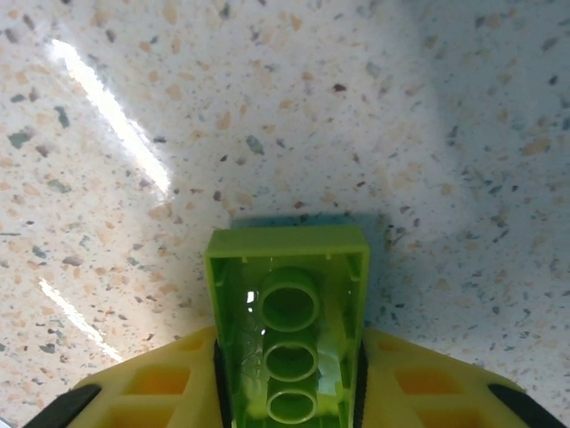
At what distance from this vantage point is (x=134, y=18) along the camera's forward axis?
0.201 feet

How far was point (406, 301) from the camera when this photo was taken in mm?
90

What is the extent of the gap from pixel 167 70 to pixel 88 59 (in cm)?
1.4

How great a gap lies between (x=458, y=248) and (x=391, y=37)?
0.050 meters

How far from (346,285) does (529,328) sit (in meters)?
0.058

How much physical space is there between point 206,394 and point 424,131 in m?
0.068

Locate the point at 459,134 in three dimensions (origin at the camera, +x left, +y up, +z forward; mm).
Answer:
(-36, 17, 72)

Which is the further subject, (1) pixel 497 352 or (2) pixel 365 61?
(1) pixel 497 352

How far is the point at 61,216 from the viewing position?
77mm

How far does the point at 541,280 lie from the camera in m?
0.088

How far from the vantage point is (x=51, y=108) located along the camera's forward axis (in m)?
0.067

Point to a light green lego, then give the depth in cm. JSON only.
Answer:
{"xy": [289, 303], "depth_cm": 7.9}

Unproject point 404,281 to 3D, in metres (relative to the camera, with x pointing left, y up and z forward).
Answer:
(-0.030, -0.016, 0.087)

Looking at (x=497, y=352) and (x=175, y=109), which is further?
(x=497, y=352)

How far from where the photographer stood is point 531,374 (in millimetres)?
103

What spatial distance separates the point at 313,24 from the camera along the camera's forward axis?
0.062 m

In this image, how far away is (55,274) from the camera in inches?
3.29
